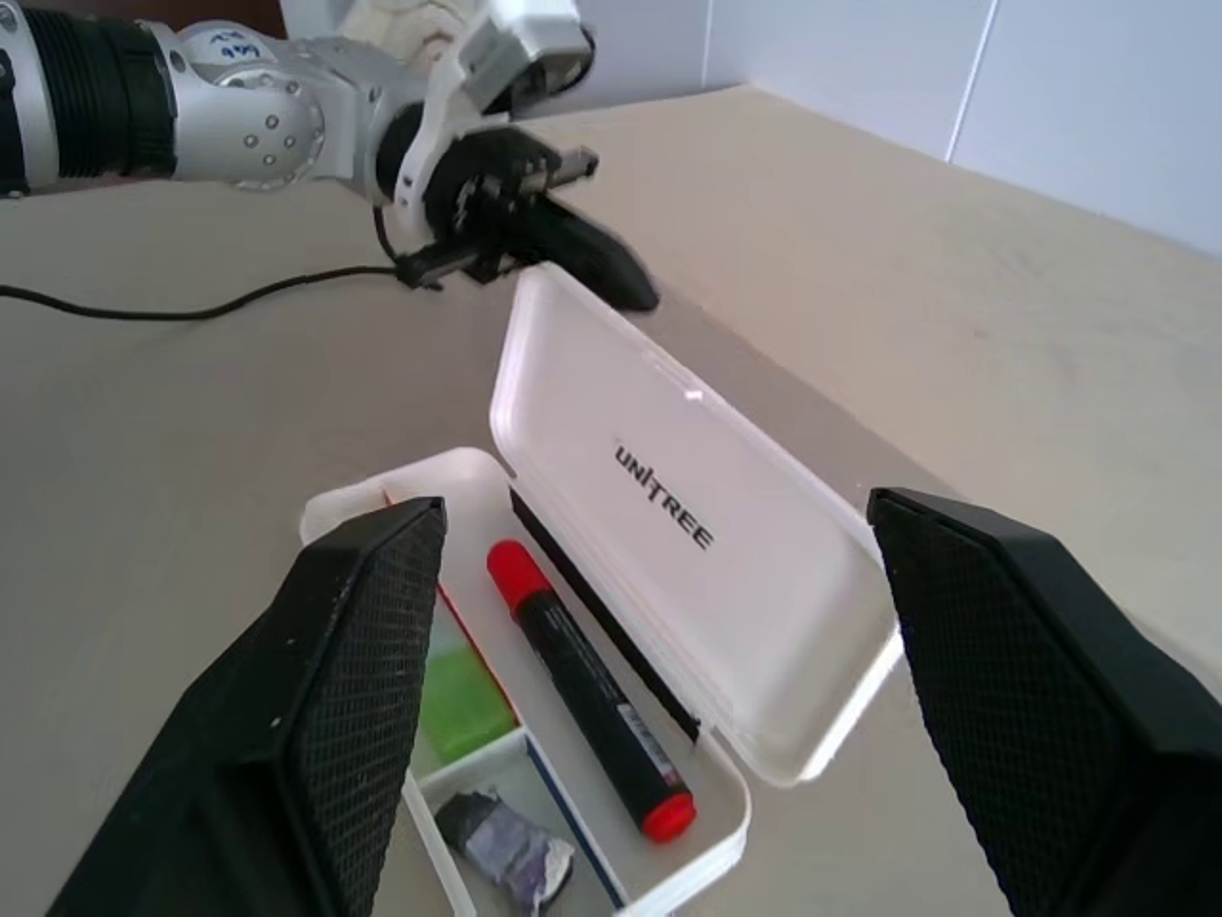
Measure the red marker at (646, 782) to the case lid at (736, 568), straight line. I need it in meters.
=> 0.070
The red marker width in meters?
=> 0.017
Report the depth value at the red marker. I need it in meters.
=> 0.225
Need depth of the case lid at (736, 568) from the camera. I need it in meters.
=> 0.231
